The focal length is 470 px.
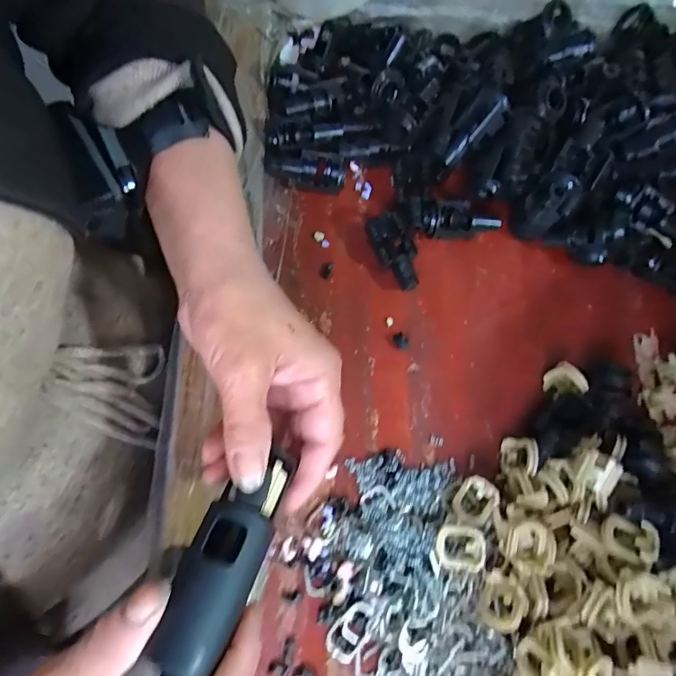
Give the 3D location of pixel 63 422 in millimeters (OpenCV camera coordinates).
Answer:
(-138, 42, 233)

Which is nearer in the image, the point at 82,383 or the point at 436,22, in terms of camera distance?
the point at 82,383

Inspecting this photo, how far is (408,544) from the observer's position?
0.260 metres

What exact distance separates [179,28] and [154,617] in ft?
0.812

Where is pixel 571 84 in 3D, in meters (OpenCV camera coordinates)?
(0.181, -0.196, 0.360)

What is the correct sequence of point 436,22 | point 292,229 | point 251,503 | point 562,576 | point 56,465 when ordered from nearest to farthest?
1. point 251,503
2. point 56,465
3. point 562,576
4. point 292,229
5. point 436,22

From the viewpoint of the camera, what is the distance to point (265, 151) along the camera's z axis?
331 mm

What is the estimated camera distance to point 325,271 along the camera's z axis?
0.315 m

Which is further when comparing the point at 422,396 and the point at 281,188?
the point at 281,188

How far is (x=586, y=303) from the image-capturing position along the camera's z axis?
1.127 feet

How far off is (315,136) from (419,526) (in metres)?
0.271

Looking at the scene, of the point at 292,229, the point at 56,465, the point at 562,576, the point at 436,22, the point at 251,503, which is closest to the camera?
the point at 251,503

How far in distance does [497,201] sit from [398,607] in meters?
0.272

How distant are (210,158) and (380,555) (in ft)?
0.746

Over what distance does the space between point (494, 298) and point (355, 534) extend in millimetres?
184

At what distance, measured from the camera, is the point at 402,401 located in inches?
11.87

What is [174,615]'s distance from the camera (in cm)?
17.2

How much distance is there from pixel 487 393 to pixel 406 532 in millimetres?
105

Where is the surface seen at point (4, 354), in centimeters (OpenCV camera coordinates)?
(-11.2, 0.6, 15.6)

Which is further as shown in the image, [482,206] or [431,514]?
[482,206]

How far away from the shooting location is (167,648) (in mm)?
166

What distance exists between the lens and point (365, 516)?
0.894ft

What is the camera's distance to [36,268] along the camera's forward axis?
16.2cm
